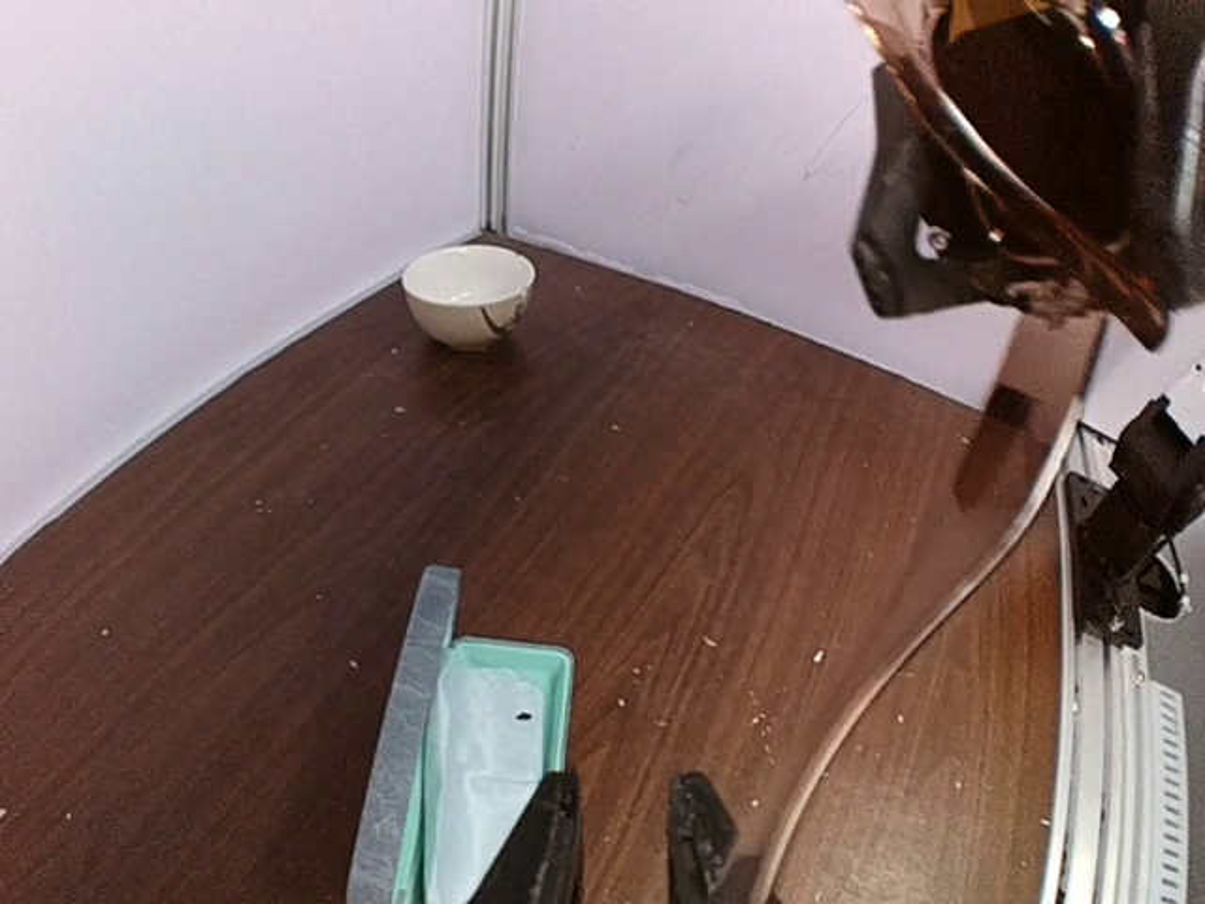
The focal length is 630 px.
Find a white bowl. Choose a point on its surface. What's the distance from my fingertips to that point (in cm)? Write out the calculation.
Where the fingertips would meet: pixel (625, 799), depth ≈ 9.3 cm
White bowl: pixel (454, 315), depth ≈ 49.4 cm
Ahead = object depth - fingertip depth = 49.4 - 9.3 = 40.1 cm
Right of the fingertips ≈ -13.5 cm
Down from the fingertips ≈ -17.9 cm
Total distance = √(ahead² + right² + down²) = √(40.1² + (-13.5)² + (-17.9)²) = 45.9 cm
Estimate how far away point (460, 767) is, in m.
0.280
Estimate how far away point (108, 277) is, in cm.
36.1
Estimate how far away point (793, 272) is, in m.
0.671
